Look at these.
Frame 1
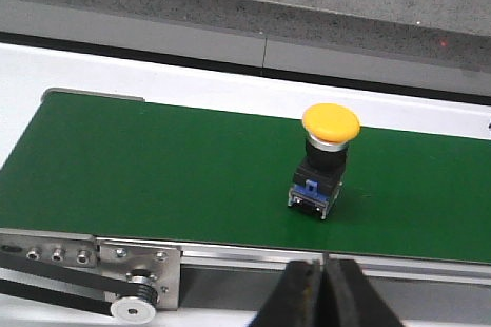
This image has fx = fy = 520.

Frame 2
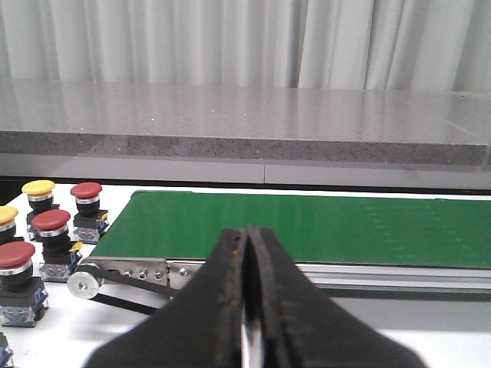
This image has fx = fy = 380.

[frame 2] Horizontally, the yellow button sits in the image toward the left.
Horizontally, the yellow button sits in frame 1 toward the right.
